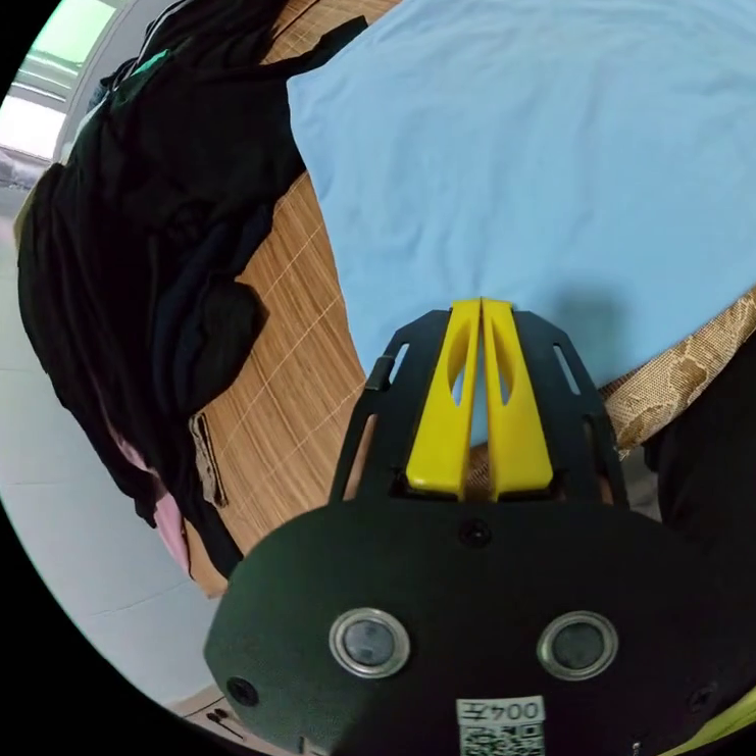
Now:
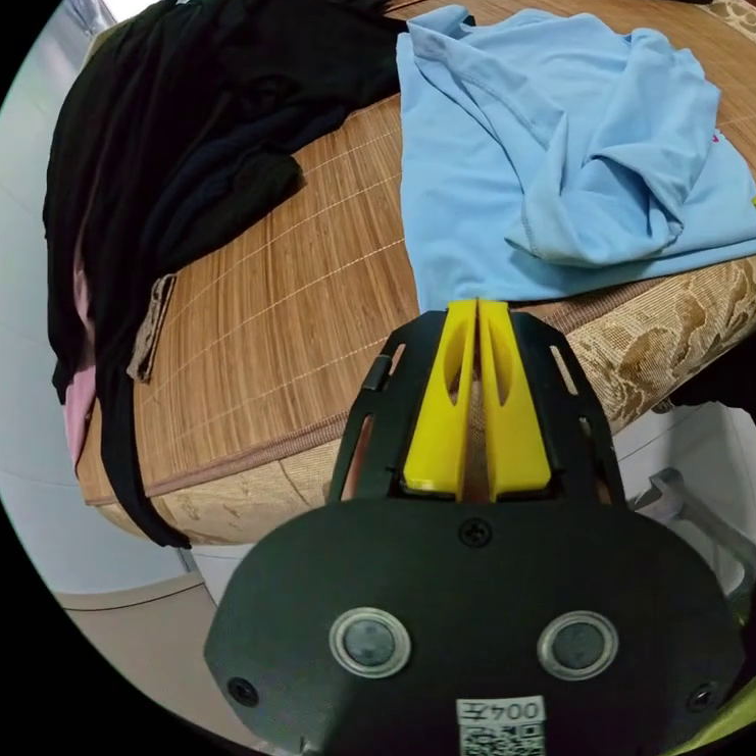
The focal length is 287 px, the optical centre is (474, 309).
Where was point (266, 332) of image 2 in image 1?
[305, 467]
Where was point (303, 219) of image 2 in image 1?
[284, 356]
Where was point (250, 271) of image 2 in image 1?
[265, 413]
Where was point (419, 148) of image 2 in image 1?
[354, 257]
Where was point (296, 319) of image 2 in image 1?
[324, 456]
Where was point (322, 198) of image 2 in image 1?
[290, 329]
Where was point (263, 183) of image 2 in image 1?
[231, 328]
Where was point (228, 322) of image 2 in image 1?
[270, 459]
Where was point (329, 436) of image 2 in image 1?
hidden
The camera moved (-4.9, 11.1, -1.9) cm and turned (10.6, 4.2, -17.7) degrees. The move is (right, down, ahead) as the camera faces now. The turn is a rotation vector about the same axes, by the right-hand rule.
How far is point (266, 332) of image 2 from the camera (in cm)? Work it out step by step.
In image 1: (305, 467)
Lens distortion: too large to triangulate
Depth ~ 20.2 cm
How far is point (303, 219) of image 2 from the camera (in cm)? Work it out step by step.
In image 1: (284, 356)
Lens distortion: too large to triangulate
Depth ~ 23.7 cm
